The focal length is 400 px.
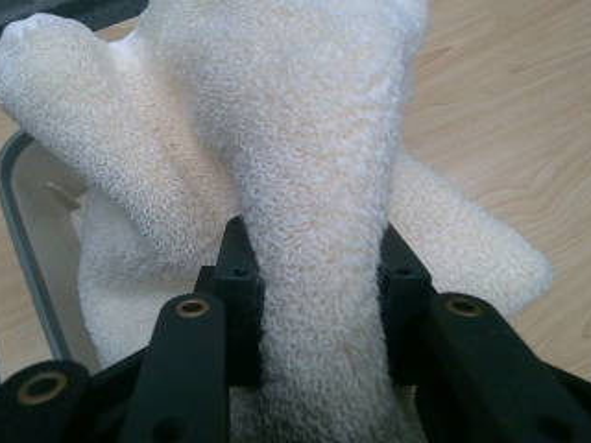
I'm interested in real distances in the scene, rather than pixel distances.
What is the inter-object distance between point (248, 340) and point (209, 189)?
44 millimetres

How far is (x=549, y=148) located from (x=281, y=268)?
1.284 feet

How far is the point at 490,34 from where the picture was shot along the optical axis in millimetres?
429

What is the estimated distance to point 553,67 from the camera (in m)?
0.419

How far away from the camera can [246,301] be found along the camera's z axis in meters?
0.076

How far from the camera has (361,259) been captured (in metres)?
0.079

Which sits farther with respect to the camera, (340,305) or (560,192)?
(560,192)

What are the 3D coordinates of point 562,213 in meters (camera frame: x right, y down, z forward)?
(0.228, -0.007, 0.362)

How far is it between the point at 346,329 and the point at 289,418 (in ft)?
0.065

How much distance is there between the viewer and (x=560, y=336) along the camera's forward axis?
0.323 m

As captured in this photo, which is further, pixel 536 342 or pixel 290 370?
pixel 536 342

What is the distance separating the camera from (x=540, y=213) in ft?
1.181

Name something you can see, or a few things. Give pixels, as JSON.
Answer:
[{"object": "towel", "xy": [307, 139]}]

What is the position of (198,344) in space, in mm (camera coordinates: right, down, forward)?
(-15, 19, 62)

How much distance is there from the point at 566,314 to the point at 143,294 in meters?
0.338

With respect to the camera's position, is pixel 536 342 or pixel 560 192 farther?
pixel 560 192

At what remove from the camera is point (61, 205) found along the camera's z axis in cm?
30.9

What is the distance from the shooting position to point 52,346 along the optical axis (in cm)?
20.8
